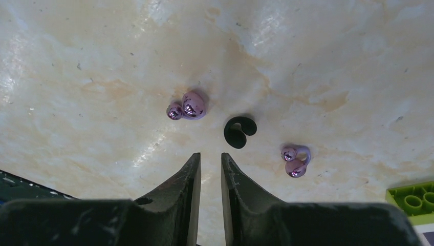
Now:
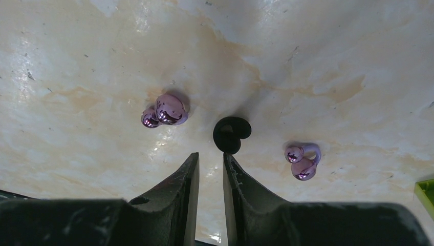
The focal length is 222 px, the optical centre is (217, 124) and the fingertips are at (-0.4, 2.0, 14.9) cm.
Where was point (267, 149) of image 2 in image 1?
[266, 148]
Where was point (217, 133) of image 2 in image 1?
[227, 130]
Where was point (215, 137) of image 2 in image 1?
[225, 133]
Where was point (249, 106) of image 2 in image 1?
[257, 108]
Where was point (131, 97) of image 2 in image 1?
[160, 92]
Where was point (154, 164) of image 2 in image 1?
[166, 156]
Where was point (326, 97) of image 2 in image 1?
[318, 106]
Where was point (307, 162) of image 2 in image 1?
[299, 162]
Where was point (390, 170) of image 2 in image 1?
[366, 176]
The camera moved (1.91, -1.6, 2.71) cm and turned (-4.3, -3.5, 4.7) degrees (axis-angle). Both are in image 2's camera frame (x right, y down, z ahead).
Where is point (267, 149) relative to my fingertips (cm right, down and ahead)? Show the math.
In image 1: (266, 148)
Lens distortion: small
Corrected for the turn = (266, 148) rotated by (4.3, 3.5, -4.7) degrees = (281, 127)
Shift in y = 127 − 149 = -22 px
Pixels from centre = 127 − 124 = 3 px
Depth = (focal length × move down − pixels from centre × move ahead) ÷ shift = (222 × (-1.6) − 3 × 2.71) ÷ (-22) = (-355.2 − 8.13) ÷ (-22) = -363.33 ÷ (-22) = 16.5 cm
Right of the camera = (x − centre x) × depth ÷ focal length = (267 − 217) × 16.5 ÷ 222 = 3.7 cm
Down from the camera = (y − centre y) × depth ÷ focal length = (149 − 124) × 16.5 ÷ 222 = 1.9 cm
Offset = (right, down, depth) − fingertips = (3.7, 1.9, 16.5) − (-0.4, 2.0, 14.9) = (4.1, -0.1, 1.6) cm
Would the fingertips close on that exact spot? maybe
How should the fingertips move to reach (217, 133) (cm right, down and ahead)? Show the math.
In image 1: (227, 130)
Lens distortion: small
Corrected for the turn = (227, 130) rotated by (4.3, 3.5, -4.7) degrees = (240, 112)
Shift in x = 240 − 217 = 23 px
Pixels from centre = 240 − 217 = 23 px
Depth = (focal length × move right − pixels from centre × move ahead) ÷ shift = (222 × 1.91 − 23 × 2.71) ÷ 23 = (424.02 − 62.33) ÷ 23 = 361.69 ÷ 23 = 15.7 cm
Right of the camera = (x − centre x) × depth ÷ focal length = (217 − 217) × 15.7 ÷ 222 = 0.0 cm
Down from the camera = (y − centre y) × depth ÷ focal length = (133 − 124) × 15.7 ÷ 222 = 0.6 cm
Offset = (right, down, depth) − fingertips = (0.0, 0.6, 15.7) − (-0.4, 2.0, 14.9) = (0.4, -1.4, 0.8) cm
Would the fingertips close on that exact spot? no
